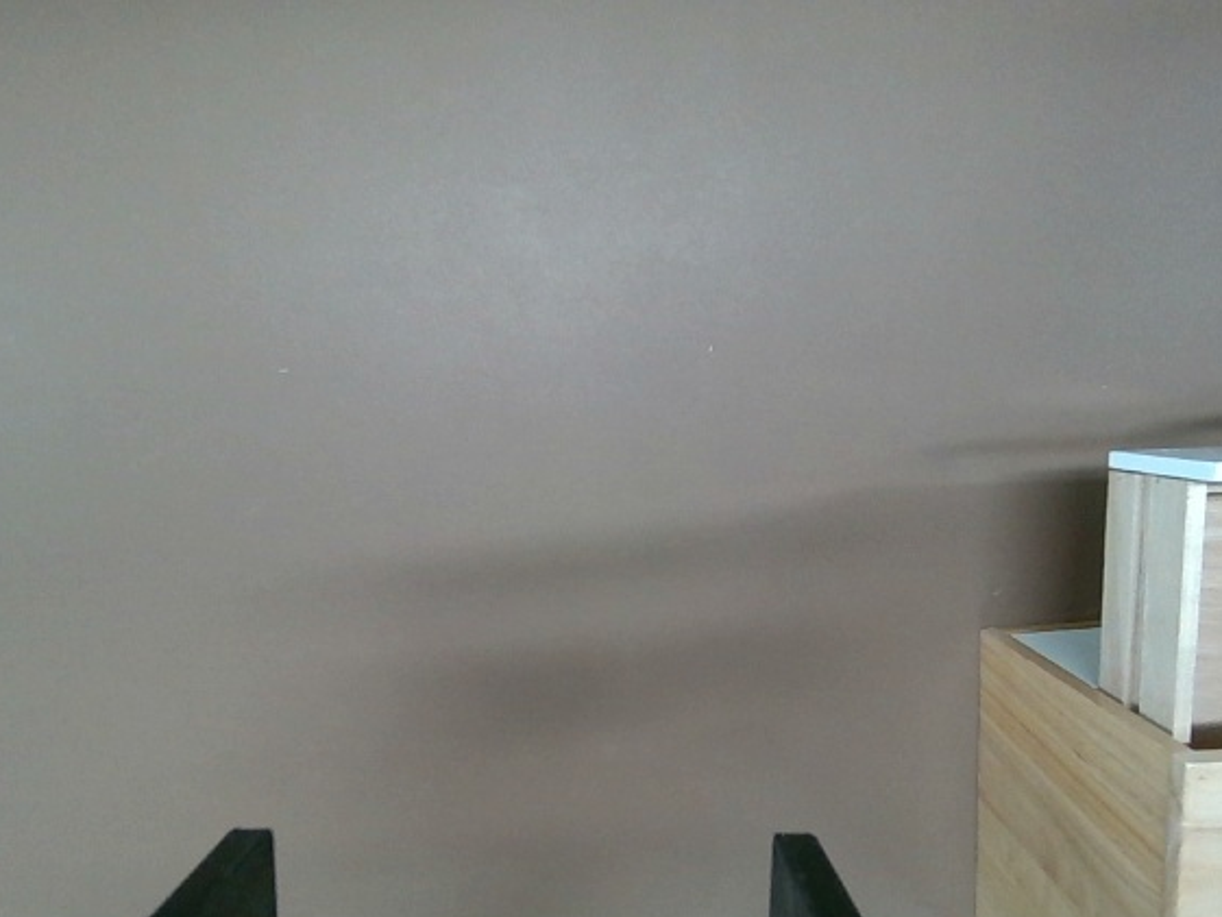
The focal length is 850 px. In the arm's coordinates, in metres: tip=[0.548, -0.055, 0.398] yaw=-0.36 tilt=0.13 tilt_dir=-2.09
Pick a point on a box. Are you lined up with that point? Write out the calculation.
Box: pixel (1122, 881)
Where the gripper would land: (576, 497)
Gap right in the image: about 0.282 m
Gap up in the image: about -0.175 m
Image right, in the arm's axes = (cos(yaw), sin(yaw)) = (cos(-0.36), sin(-0.36)) = (0.936, -0.352)
Image up, in the arm's axes = (-sin(yaw), cos(yaw)) = (0.352, 0.936)
Move = gap right * image right + gap up * image up = 0.282 * (0.936, -0.352) + (-0.175) * (0.352, 0.936) = (0.202, -0.263) m
Target = tip + move = (0.548, -0.055) + (0.202, -0.263) = (0.750, -0.318) m
Distance to move = sqrt(0.202^2 + (-0.263)^2) = 0.332 m
Lined up (within 0.02 m)? 0.332 >= 0.02, so no
